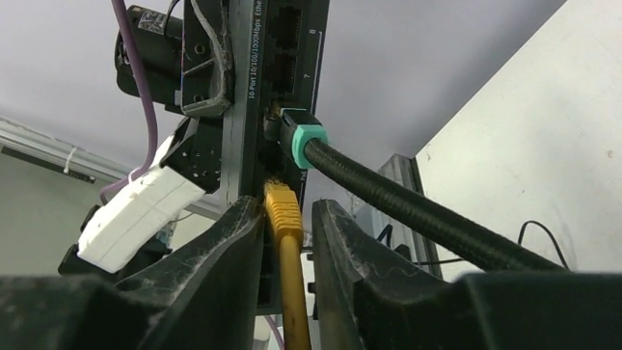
Quick one: depth of the yellow plug at (283, 210)? Measure in mm. Just the number.
Answer:
126
